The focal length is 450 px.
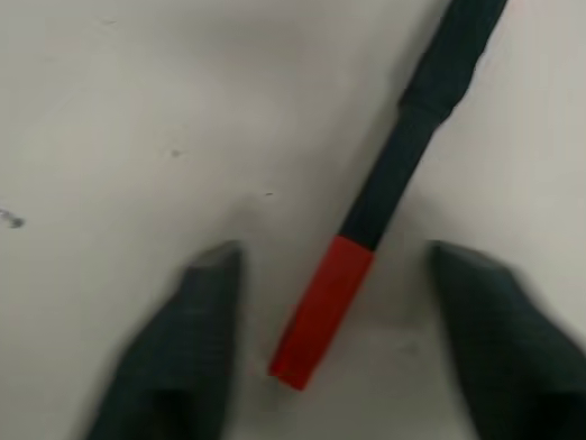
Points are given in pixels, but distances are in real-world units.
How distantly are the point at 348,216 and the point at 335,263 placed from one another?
0.012 meters

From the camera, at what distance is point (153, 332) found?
0.236 ft

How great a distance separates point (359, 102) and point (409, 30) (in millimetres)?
26

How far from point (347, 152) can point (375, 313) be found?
41mm

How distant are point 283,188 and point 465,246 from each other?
47mm

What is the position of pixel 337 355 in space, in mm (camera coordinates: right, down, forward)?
(10, 31, 101)

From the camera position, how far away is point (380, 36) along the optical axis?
12.0cm

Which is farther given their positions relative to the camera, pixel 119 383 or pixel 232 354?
pixel 232 354

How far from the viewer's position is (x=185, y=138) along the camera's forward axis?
0.379 feet

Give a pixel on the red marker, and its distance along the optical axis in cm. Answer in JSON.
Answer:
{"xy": [386, 181], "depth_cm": 10.4}

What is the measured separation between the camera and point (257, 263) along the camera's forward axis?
107mm

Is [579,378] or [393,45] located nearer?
[579,378]

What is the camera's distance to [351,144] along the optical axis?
11.4 centimetres

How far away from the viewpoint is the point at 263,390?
9.9 cm

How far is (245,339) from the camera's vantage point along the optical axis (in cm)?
10.3

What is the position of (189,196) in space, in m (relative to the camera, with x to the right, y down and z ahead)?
(-0.026, -0.006, 0.112)

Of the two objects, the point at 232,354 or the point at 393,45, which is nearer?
the point at 232,354

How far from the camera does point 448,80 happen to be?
0.351ft
